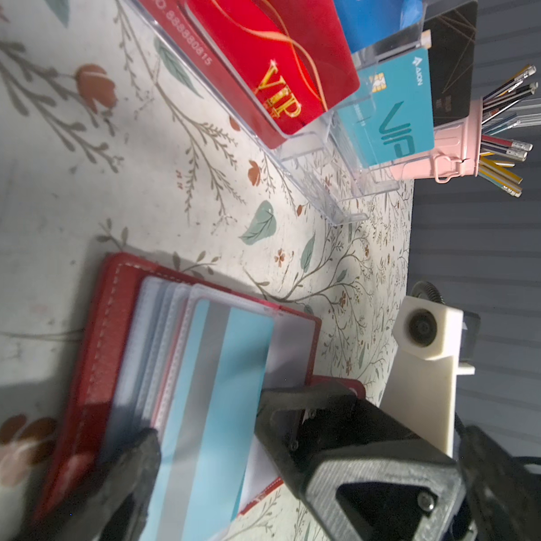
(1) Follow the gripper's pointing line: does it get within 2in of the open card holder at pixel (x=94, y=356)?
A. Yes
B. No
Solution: B
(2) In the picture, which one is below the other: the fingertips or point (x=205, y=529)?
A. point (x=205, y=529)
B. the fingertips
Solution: A
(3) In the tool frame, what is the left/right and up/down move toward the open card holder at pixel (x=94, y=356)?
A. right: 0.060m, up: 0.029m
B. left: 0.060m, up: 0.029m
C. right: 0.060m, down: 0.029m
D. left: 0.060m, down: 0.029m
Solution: B
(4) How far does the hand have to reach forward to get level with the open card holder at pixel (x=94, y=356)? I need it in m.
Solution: 0.006m
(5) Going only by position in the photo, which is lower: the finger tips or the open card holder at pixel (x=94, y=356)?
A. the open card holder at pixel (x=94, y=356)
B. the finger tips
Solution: B
